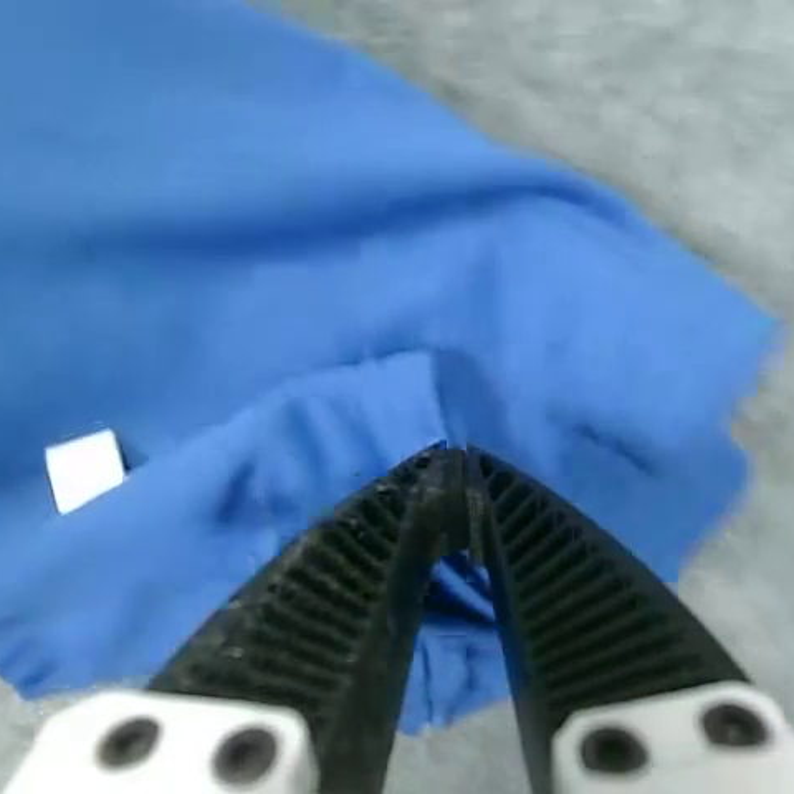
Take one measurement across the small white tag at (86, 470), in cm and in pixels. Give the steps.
Physical size ≈ 1.6 cm
Opposite edges: (49, 482), (122, 459)
Apparent size = √((122 - 49)² + (482 - 459)²) = 77 px
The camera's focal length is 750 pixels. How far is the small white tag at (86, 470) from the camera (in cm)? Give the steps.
Depth = focal length × physical size / apparent size = 750 × 1.6 / 77 = 15.6 cm
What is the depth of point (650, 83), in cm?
16.0
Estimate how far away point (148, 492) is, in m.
0.16
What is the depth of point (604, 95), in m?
0.16
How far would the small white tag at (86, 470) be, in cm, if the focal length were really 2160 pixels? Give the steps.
Depth = focal length × physical size / apparent size = 2160 × 1.6 / 77 = 44.9 cm
